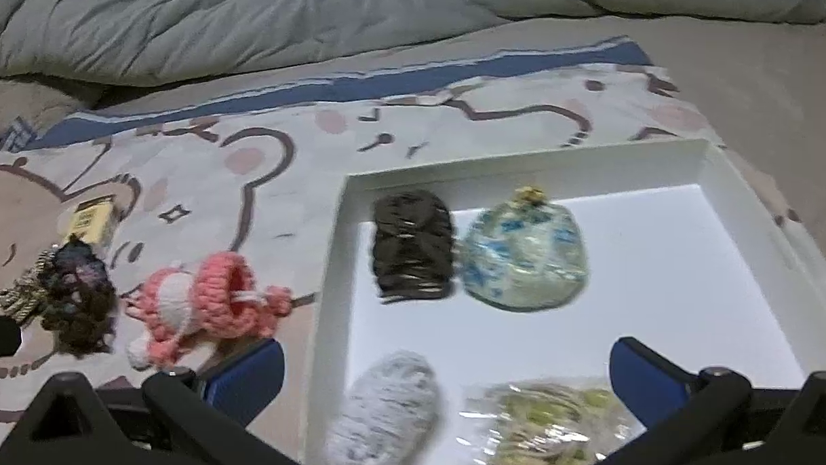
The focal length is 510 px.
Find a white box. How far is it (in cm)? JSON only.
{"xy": [694, 271], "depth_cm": 34.7}
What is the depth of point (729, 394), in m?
0.076
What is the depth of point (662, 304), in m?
0.328
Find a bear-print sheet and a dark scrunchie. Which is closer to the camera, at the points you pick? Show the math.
Bear-print sheet: pixel (253, 184), depth ≈ 46.2 cm
Dark scrunchie: pixel (411, 246), depth ≈ 34.7 cm
Depths: 34.7 < 46.2
Closer to the camera: dark scrunchie
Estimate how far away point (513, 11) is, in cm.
71.8
